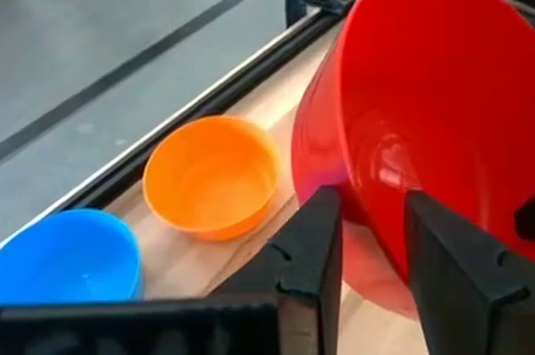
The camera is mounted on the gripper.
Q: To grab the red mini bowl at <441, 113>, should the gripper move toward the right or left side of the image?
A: right
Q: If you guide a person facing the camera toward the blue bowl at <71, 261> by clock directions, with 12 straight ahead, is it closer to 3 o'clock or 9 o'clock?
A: 3 o'clock
